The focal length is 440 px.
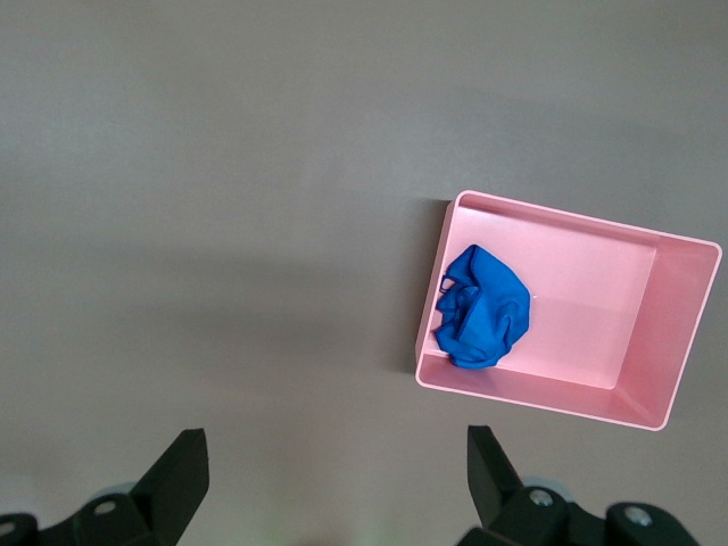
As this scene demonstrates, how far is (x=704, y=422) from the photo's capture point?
656mm

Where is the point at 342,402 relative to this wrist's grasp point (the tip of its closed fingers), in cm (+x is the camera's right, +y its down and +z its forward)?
(-2.4, 13.0, 49.1)

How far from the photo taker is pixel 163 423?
66.2 cm

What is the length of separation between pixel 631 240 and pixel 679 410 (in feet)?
0.904

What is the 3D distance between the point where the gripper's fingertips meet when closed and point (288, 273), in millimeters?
476

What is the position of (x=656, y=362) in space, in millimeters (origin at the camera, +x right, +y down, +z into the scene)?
(384, 116, 578)

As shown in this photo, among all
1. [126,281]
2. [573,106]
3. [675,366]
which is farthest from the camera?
[126,281]

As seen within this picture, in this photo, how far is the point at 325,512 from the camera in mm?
684

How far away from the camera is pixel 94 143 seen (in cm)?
60.0

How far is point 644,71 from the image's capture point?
58.1 centimetres

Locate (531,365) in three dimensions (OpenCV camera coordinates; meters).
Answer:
(0.242, 0.133, 0.643)

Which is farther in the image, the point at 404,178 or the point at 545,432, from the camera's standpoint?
the point at 545,432

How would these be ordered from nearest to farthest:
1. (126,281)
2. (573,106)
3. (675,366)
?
(675,366), (573,106), (126,281)

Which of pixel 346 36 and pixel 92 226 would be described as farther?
pixel 92 226

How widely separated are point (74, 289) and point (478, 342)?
1.894ft

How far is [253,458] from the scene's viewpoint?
671 mm

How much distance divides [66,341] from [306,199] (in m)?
0.414

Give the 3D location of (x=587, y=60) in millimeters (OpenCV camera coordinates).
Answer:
(293, -284, 579)

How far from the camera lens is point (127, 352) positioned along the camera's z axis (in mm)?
645

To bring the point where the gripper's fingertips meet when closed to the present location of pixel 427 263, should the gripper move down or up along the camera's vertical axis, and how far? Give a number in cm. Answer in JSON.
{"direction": "up", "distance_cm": 7.6}

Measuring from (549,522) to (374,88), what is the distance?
0.578m

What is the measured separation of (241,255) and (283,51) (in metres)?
0.280

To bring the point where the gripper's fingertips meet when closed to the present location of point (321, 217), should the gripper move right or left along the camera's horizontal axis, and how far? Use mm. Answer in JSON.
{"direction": "left", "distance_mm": 52}

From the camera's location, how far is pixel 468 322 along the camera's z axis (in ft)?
1.920

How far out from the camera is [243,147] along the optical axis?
1.966ft

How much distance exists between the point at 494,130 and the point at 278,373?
0.460 meters

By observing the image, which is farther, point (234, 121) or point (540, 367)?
point (540, 367)
